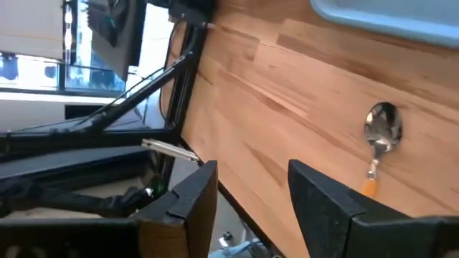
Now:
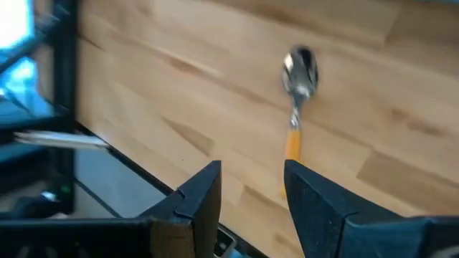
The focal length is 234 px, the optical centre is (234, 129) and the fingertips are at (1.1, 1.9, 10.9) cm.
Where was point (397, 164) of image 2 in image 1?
out of view
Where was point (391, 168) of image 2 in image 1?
out of view
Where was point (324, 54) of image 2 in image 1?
[411, 113]
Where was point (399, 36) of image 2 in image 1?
out of view
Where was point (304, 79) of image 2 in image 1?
[386, 134]
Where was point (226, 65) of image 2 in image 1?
[311, 108]
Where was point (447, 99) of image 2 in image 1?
out of view
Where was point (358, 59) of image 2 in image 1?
[451, 122]
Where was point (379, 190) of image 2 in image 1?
out of view
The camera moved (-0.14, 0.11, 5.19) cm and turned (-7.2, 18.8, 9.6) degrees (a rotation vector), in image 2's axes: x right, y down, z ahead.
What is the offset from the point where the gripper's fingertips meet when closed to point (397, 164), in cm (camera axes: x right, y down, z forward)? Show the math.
Same point in image 1: out of view, so can't triangulate
Depth ≈ 24.9 cm
Right of the camera ≈ 17.6 cm
Down from the camera ≈ 3.8 cm
Offset = (right, down, depth) − fingertips = (17.6, 3.8, 24.9) − (1.1, 1.9, 10.9) = (16.5, 1.9, 14.0) cm
If I closed now, would that point be between the fingertips? no
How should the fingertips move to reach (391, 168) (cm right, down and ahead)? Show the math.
Same point in image 1: out of view, so can't triangulate
Depth ≈ 25.3 cm
Right of the camera ≈ 17.2 cm
Down from the camera ≈ 4.2 cm
Offset = (right, down, depth) − fingertips = (17.2, 4.2, 25.3) − (1.1, 1.9, 10.9) = (16.1, 2.3, 14.4) cm
If I closed now, would that point be between the fingertips? no
